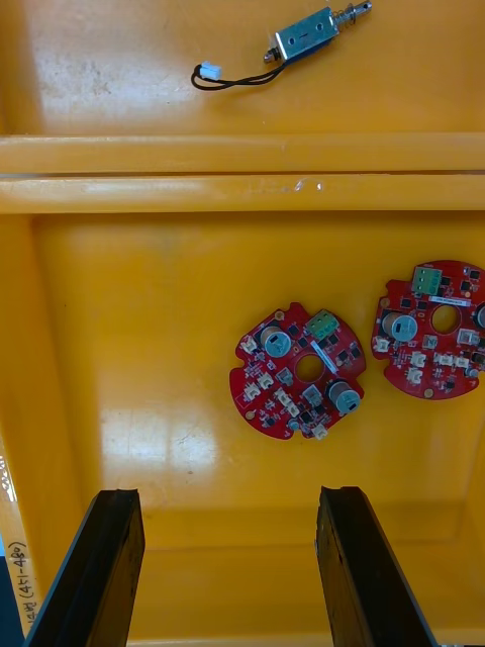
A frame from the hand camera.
Prompt: How wide should I open the fingers to get around the circuit board at (268, 389) in mm?
Response: 91

Prompt: From the circuit board at (268, 389), how far is the yellow bin at (128, 277) in mm?
Response: 114

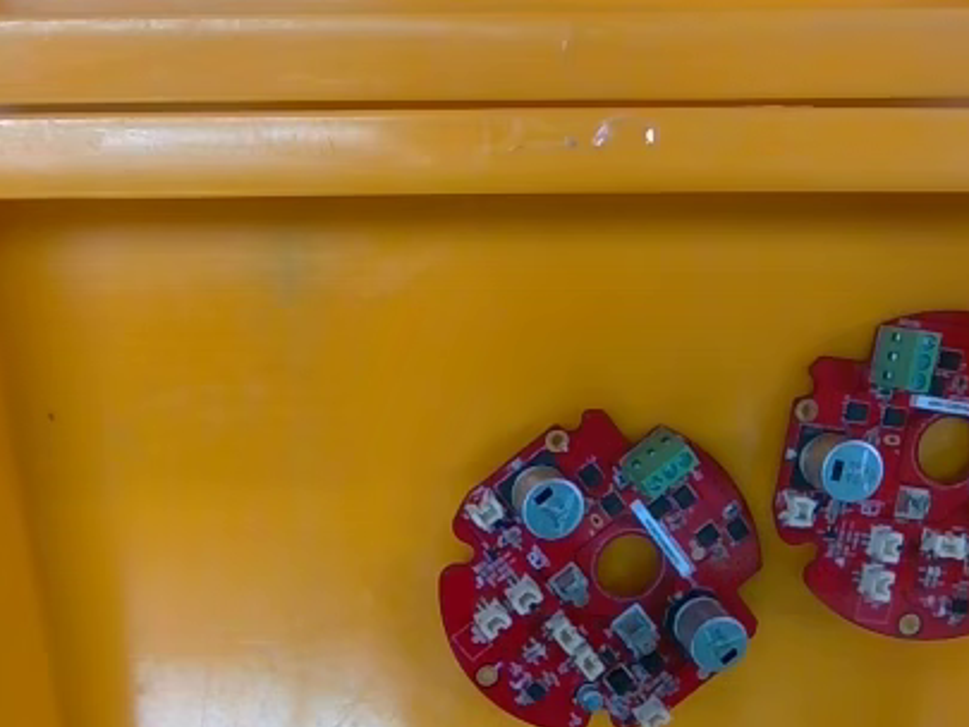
Prompt: From the circuit board at (534, 618), how far is the yellow bin at (216, 257) in mm?
Response: 128

